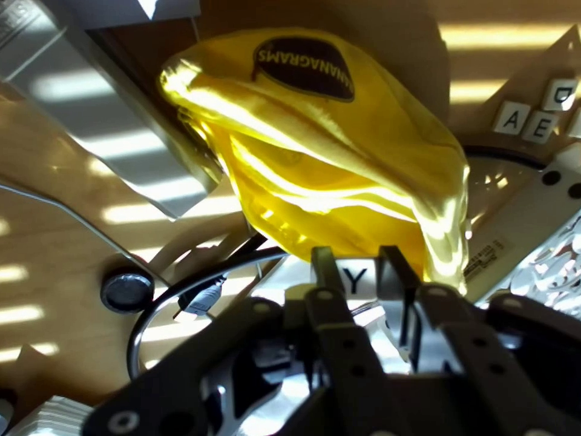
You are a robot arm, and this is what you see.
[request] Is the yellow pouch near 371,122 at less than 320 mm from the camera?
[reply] Yes
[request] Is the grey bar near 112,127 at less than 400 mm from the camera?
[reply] Yes
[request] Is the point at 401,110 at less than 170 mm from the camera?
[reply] No
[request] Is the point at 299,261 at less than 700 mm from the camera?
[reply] Yes
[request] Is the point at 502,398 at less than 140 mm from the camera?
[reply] Yes
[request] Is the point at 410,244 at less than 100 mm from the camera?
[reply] No
